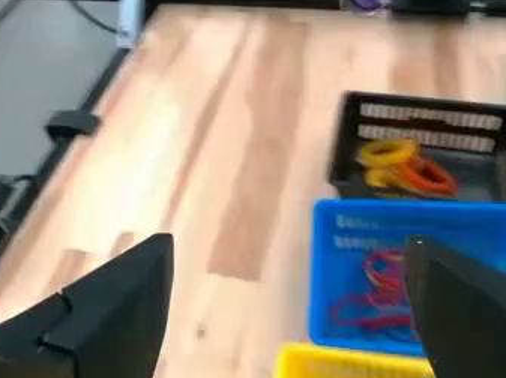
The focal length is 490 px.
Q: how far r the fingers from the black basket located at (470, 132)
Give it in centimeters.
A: Estimated at 38.6 cm.
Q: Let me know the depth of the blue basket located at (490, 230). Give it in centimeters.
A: Roughly 35.9 cm from the viewpoint.
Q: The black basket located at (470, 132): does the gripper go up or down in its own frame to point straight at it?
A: Move the gripper down.
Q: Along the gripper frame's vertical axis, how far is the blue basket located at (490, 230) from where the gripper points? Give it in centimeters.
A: It's 11.3 cm down.
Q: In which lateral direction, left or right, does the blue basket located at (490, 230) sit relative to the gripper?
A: Hmm, right.
